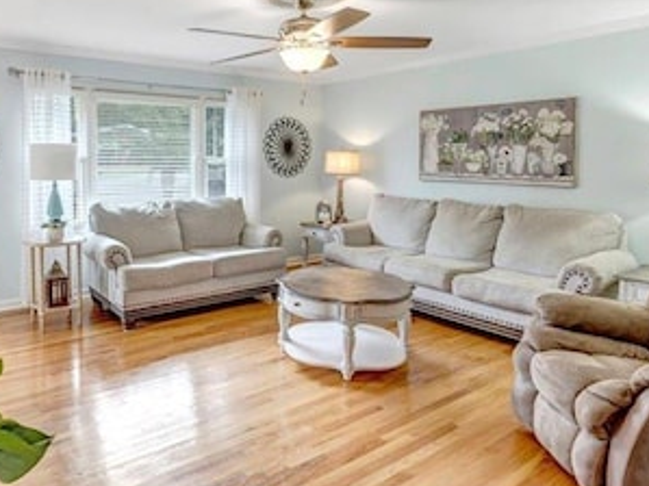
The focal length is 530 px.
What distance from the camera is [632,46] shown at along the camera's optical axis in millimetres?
3929

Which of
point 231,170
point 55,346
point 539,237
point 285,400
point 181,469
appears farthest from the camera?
point 231,170

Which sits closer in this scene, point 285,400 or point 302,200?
point 285,400

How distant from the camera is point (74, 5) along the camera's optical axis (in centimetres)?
293

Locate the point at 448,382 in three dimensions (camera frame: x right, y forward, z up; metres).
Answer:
(0.67, 3.35, -0.78)

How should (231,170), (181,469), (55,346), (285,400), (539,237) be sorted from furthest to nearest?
(231,170) > (539,237) > (55,346) > (285,400) > (181,469)

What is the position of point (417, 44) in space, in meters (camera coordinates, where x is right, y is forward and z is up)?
(0.50, 2.93, 1.12)

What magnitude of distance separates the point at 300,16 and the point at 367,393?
7.10 feet

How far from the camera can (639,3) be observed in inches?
136

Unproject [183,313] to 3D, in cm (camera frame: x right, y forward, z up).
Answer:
(-121, 436, -56)

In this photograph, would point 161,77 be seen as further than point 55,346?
Yes

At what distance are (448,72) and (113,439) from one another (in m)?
4.15

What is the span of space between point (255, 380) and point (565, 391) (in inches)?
62.9

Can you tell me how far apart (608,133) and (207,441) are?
3522 mm

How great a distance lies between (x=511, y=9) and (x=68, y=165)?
3.33 meters

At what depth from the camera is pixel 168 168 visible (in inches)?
199

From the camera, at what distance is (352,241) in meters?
5.19

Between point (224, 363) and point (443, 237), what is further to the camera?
point (443, 237)

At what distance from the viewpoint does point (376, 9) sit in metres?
3.27

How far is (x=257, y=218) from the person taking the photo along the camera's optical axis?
18.7 feet

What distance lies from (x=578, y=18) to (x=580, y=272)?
1722 mm

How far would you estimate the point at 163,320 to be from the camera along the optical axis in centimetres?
421

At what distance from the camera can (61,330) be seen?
12.7 feet
